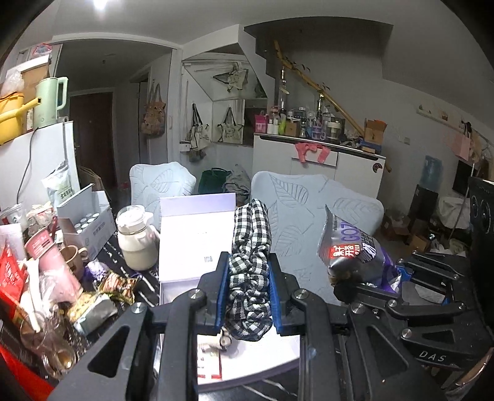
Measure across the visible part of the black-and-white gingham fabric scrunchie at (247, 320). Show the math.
True span ≈ 2.2 cm
Edges: (229, 270), (268, 270)
Apparent span = 268 − 229 = 39 px
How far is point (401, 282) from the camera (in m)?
0.10
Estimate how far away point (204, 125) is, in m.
2.06
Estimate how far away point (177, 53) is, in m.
1.36
